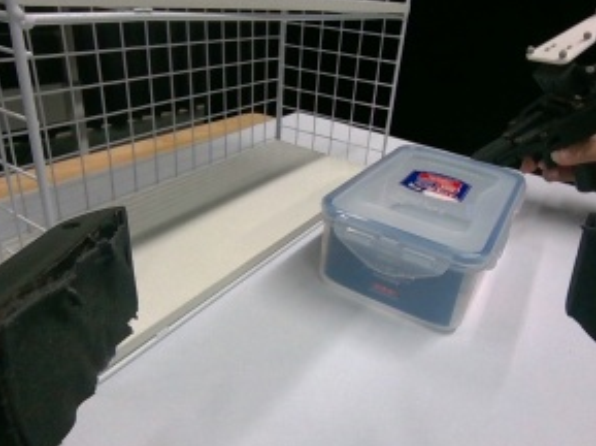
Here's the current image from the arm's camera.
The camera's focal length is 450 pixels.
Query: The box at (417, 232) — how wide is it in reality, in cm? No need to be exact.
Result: The box at (417, 232): about 12 centimeters.
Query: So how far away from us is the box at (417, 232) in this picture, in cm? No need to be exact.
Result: That's 30 centimeters.
